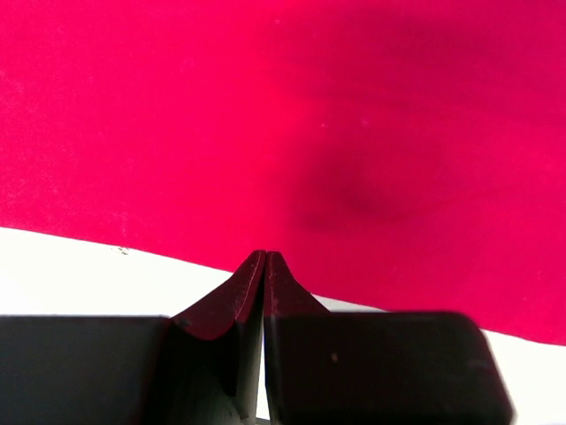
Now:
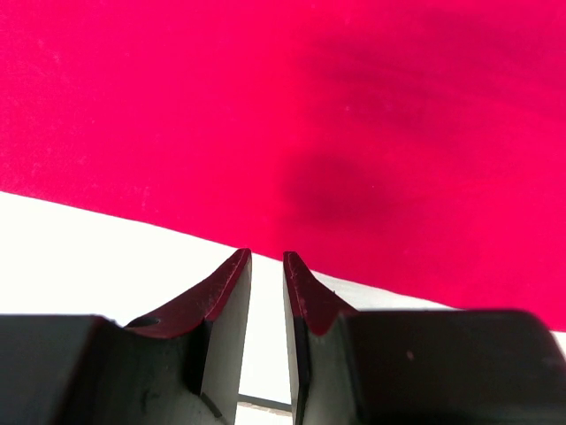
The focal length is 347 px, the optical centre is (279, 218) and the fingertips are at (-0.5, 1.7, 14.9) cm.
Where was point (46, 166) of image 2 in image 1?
[21, 197]
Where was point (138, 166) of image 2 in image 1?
[114, 192]
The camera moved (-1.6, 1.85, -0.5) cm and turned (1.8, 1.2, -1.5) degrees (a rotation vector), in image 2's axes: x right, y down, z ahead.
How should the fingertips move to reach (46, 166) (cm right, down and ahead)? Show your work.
Same point in image 1: (21, 197)
Lens distortion: small
With the camera's turn undone = (21, 197) rotated by (-1.8, -1.2, 1.5) degrees = (11, 201)
Disparity in x = 11 - 46 = -35 px
Pixels from centre = 11 - 279 = -268 px
Depth = (focal length * move right - pixels from centre * move ahead) / disparity = (347 * (-1.6) - (-268) * (-0.5)) / (-35) = (-555.2 - 134) / (-35) = -689.2 / (-35) = 19.7 cm
Right of the camera: about -13.4 cm
Down from the camera: about -3.0 cm
Offset = (right, down, depth) - fingertips = (-13.4, -3.0, 19.7) - (-0.5, 1.7, 14.9) = (-12.9, -4.7, 4.8) cm
Between the fingers? no
